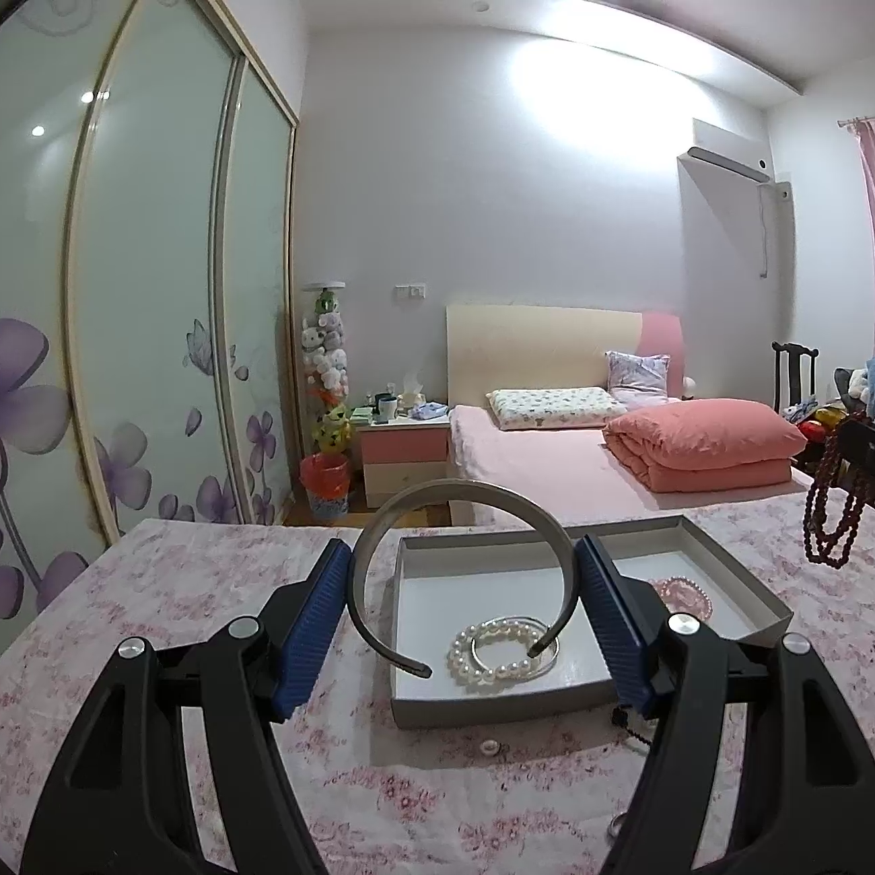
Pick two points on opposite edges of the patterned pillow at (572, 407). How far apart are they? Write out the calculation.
Physical span ≈ 66.7 cm
Edge pixels: (492, 410), (624, 406)
Apparent span = √((624 - 492)² + (410 - 406)²) = 132 px
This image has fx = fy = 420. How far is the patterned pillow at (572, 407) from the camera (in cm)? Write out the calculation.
Depth = focal length × physical span / apparent span = 420 × 66.7 / 132 = 212.2 cm
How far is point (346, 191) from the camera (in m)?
1.99
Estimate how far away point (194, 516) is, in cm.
116.1
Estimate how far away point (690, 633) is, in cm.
6.5
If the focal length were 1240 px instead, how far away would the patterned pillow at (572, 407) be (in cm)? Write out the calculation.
Depth = focal length × physical span / apparent span = 1240 × 66.7 / 132 = 626.6 cm
